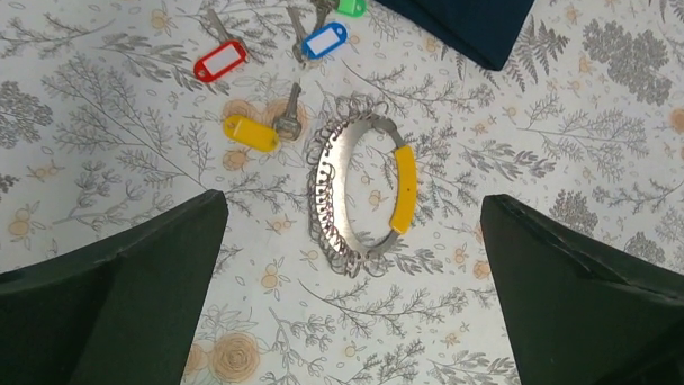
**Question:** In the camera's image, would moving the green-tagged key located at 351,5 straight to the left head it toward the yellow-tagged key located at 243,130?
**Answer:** yes

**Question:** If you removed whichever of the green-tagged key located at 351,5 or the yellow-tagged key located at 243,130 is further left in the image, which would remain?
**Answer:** the green-tagged key

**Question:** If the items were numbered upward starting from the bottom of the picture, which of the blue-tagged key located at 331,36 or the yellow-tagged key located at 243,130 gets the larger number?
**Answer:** the blue-tagged key

